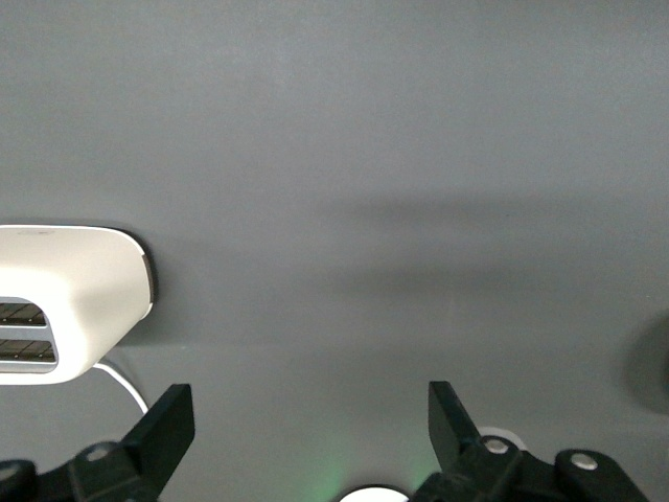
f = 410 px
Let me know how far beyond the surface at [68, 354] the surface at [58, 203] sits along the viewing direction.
115 millimetres
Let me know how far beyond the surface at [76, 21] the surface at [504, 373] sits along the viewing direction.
143 millimetres
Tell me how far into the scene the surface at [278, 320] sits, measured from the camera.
567 millimetres
